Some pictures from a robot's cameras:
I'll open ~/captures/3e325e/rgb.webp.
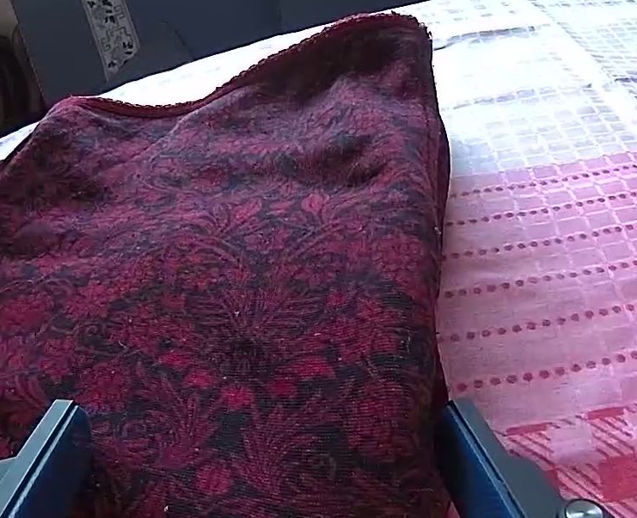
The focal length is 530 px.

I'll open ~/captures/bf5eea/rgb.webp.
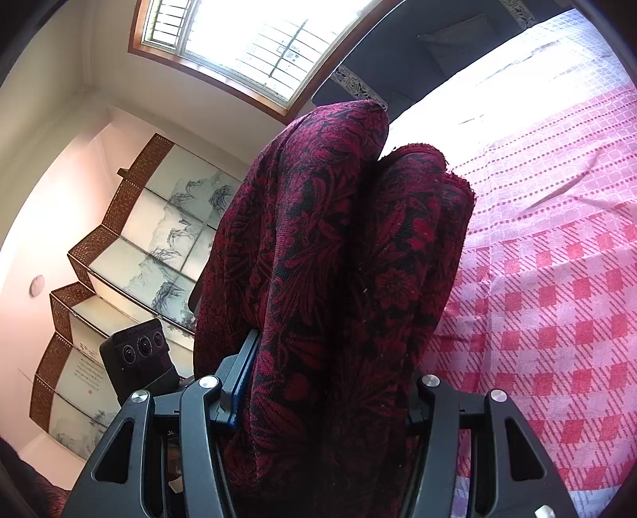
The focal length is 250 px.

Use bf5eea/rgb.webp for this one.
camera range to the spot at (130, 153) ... 163.1 centimeters.
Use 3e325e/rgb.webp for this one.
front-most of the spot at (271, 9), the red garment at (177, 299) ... The red garment at (177, 299).
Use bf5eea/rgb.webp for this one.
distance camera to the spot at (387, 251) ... 6.7 centimeters.
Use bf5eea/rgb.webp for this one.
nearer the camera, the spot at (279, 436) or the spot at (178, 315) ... The spot at (279, 436).
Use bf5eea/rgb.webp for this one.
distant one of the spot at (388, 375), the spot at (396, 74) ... The spot at (396, 74).
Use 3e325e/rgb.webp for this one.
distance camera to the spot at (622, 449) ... 12.4 centimeters.
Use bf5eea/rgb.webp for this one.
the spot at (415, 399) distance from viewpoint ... 7.3 centimeters.
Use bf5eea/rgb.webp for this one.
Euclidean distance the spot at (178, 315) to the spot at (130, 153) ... 163.1 centimeters.
